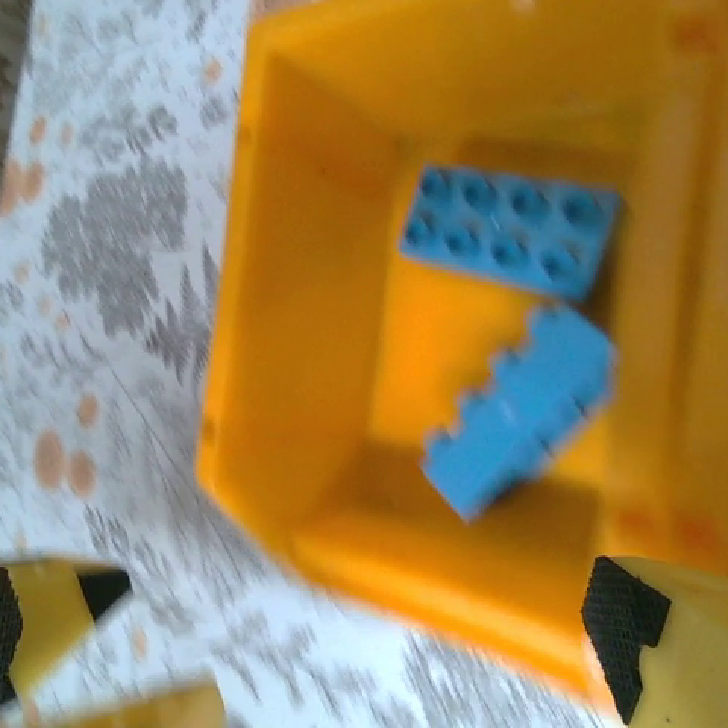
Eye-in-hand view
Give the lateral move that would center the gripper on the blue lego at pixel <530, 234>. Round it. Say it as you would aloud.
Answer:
Right seven centimetres.
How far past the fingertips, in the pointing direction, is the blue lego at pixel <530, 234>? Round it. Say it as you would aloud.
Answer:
Ten centimetres.
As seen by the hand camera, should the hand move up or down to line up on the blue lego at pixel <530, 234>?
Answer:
Up.
